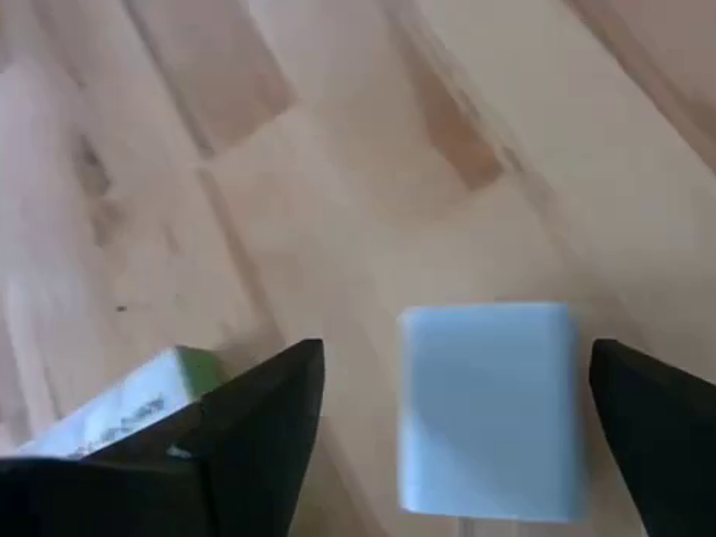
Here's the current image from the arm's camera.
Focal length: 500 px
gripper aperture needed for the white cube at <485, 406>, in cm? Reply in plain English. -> Measured across, the white cube at <485, 406> comes to 3.8 centimeters.
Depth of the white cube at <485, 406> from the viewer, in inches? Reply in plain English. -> The camera is separated from the white cube at <485, 406> by 4.1 inches.
